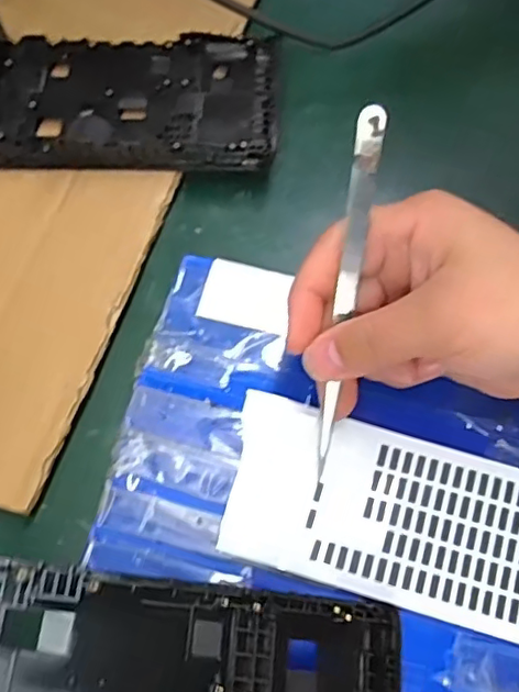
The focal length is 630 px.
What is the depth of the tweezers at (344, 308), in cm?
23.7
